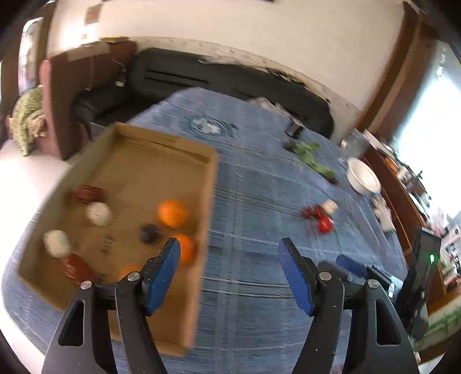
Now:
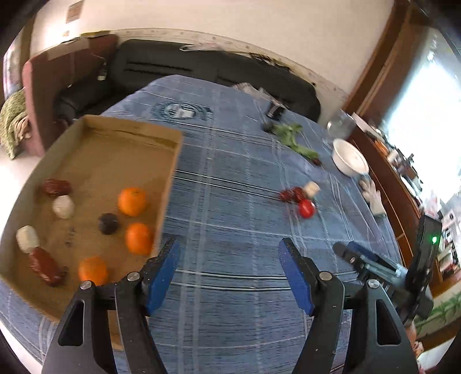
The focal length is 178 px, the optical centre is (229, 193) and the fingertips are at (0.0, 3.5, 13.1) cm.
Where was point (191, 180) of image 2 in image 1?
[223, 195]
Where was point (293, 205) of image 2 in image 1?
[314, 221]
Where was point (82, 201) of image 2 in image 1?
[119, 210]
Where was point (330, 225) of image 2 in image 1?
[344, 240]
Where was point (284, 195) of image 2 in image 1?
[306, 211]
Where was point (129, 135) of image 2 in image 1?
[161, 147]
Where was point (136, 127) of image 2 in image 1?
[170, 140]
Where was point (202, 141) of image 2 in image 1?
[231, 158]
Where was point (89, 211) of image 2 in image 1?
[127, 220]
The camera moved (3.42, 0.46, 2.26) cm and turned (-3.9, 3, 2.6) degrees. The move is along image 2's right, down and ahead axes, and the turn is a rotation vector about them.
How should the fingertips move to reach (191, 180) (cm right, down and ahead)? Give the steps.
Same point in image 1: (223, 195)
Lens distortion: too large to triangulate
Estimated depth: about 26.7 cm
Right of the camera: about -5.9 cm
Down from the camera: about -2.1 cm
From the fingertips = (right, down, depth) - fingertips = (-5.9, -2.1, 26.7) - (0.0, 3.5, 13.1) = (-5.9, -5.6, 13.6) cm
Between the fingers? no
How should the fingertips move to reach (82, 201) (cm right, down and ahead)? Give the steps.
Same point in image 1: (119, 210)
Lens distortion: too large to triangulate
Estimated depth: about 17.1 cm
Right of the camera: about -19.0 cm
Down from the camera: about 1.0 cm
From the fingertips = (right, down, depth) - fingertips = (-19.0, 1.0, 17.1) - (0.0, 3.5, 13.1) = (-19.0, -2.5, 4.0) cm
Between the fingers? no
